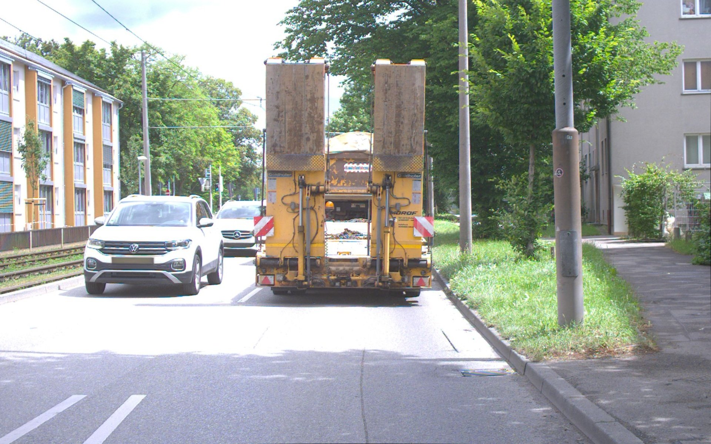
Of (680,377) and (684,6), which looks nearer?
(680,377)

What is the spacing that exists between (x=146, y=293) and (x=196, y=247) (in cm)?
126

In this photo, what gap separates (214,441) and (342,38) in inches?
1355

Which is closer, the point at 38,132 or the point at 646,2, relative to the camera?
the point at 646,2

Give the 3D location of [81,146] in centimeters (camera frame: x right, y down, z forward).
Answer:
(-1444, -376, 6740)

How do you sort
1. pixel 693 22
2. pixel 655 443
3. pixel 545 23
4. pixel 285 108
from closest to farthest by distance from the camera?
pixel 655 443, pixel 285 108, pixel 545 23, pixel 693 22

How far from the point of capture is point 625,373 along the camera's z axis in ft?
34.1

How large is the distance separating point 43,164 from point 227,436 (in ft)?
149

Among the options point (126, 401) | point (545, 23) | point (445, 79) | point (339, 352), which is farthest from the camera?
point (445, 79)

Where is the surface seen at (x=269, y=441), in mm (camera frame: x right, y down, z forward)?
(-525, 1407, 8006)

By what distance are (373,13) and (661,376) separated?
30.2 metres

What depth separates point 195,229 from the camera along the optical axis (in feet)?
65.5

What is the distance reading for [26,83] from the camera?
56990 millimetres

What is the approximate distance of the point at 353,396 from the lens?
9.87 meters

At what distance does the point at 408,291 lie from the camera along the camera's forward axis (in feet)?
58.2

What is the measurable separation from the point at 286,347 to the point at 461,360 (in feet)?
6.18

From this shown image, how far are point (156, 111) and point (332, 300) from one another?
55827mm

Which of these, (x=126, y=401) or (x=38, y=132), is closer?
(x=126, y=401)

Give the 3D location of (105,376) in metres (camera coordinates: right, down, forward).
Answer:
(-2.10, 1.34, 10.77)

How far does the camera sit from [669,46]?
125 ft

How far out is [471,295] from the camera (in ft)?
58.5

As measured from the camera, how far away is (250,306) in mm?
17918

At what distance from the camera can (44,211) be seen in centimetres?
5142
